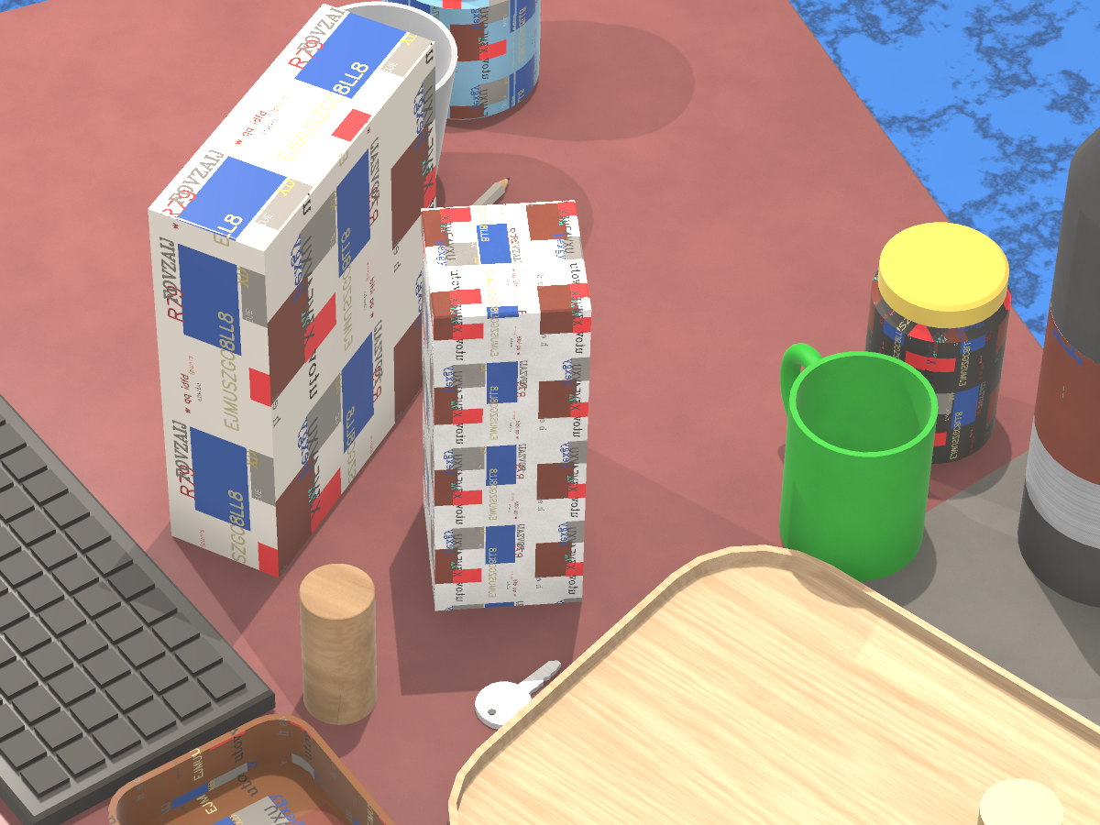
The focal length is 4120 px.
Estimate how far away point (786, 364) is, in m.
1.98
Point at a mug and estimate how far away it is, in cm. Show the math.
Pixel: (855, 459)
Edge pixels: (837, 569), (863, 351)
Span in the image = √((863 − 837)² + (569 − 351)²) = 220 px
Physical span ≈ 10.4 cm
Depth = focal length × physical span ÷ span in the image = 4120 × 10.4 ÷ 220 = 194.8 cm
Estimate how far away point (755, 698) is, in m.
1.91
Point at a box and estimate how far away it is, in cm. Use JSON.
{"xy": [504, 402], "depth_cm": 185.0}
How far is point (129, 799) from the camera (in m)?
1.83
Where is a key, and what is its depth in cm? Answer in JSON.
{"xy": [511, 696], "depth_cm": 190.5}
